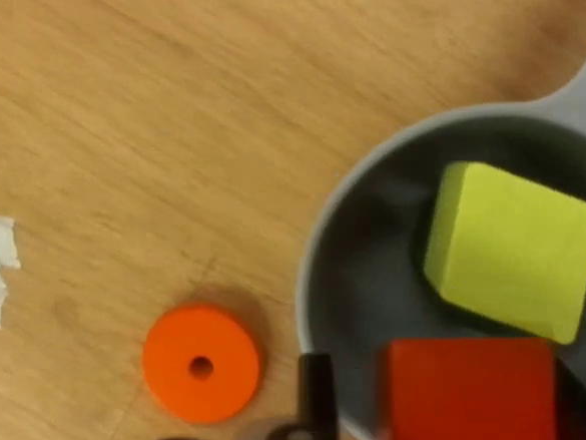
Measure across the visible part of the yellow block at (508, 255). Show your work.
Real span ≈ 3.1 cm
Edges: (487, 319), (533, 181)
Apparent span = √((533 - 487)² + (319 - 181)²) = 145 px
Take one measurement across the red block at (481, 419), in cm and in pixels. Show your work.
Real span ≈ 3.5 cm
Edges: (385, 421), (557, 419)
Apparent span = √((557 - 385)² + (421 - 419)²) = 172 px
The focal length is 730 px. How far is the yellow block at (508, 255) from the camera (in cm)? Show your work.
Distance from the camera = focal length × real span / apparent span = 730 × 3.1 / 145 = 15.6 cm
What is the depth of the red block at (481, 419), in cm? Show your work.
Distance from the camera = focal length × real span / apparent span = 730 × 3.5 / 172 = 14.9 cm
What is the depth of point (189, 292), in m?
0.227
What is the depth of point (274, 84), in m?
0.211
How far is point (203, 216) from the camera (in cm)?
22.1
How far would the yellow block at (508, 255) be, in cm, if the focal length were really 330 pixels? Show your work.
Distance from the camera = focal length × real span / apparent span = 330 × 3.1 / 145 = 7.1 cm
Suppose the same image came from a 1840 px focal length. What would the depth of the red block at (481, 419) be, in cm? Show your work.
Distance from the camera = focal length × real span / apparent span = 1840 × 3.5 / 172 = 37.4 cm
